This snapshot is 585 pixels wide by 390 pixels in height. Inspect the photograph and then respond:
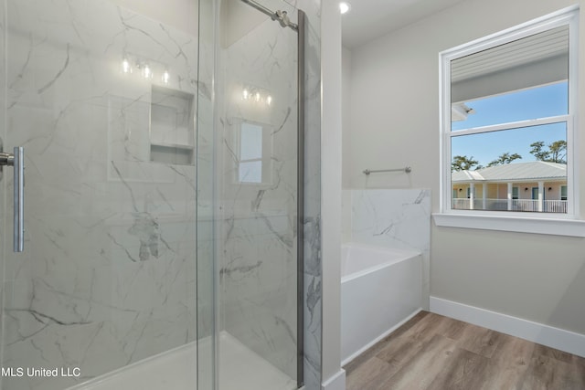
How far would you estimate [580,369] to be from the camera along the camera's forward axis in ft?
5.63

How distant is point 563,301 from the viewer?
6.38 ft

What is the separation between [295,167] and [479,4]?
218cm

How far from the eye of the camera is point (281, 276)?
59.2 inches

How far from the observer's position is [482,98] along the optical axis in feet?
7.98

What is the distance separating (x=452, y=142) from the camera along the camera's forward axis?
2566 mm

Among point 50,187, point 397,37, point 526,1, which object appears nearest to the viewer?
point 50,187

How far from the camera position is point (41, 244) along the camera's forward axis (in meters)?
1.30

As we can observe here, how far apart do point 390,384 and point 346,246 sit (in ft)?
4.92

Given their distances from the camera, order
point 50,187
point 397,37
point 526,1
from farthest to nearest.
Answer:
point 397,37, point 526,1, point 50,187

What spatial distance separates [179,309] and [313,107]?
53.1 inches

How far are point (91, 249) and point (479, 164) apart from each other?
281cm

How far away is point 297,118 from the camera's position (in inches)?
58.0

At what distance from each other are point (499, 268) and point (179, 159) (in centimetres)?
244

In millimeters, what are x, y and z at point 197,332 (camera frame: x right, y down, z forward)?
(-485, 703, 1475)

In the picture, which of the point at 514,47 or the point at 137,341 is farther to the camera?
the point at 514,47

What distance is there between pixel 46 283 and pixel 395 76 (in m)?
3.05

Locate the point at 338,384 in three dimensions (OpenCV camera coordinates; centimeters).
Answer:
(24, 98, 149)

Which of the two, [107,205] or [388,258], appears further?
[388,258]

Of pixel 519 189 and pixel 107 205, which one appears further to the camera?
pixel 519 189

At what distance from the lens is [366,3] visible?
2.40 m

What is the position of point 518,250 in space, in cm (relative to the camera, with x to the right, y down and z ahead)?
(167, 41, 213)

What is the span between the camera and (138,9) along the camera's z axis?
1.55 metres
